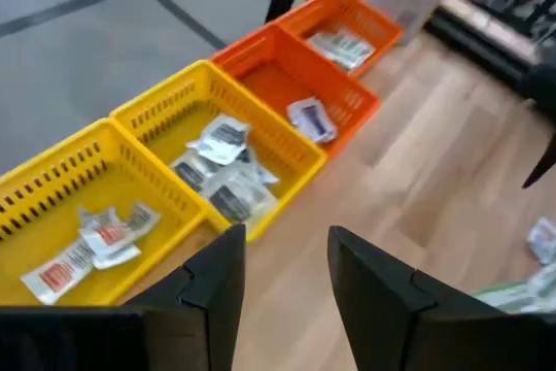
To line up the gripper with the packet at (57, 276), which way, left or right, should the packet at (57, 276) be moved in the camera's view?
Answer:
right
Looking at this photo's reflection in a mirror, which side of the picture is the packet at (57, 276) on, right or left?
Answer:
right
